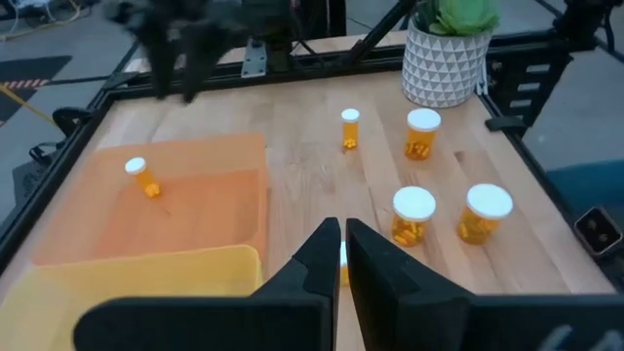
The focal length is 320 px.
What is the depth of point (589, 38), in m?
0.617
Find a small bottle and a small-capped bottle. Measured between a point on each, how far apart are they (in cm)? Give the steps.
Small bottle: at (414, 200), depth ≈ 34.5 cm
Small-capped bottle: at (137, 170), depth ≈ 42.6 cm
Gap in the image plane ≈ 35.1 cm
Depth gap = 42.6 − 34.5 = 8.1 cm
Total distance = √(gap in the image plane² + depth gap²) = √(35.1² + 8.1²) = 36.0 cm
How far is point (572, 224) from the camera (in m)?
0.375
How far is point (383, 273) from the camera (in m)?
0.067
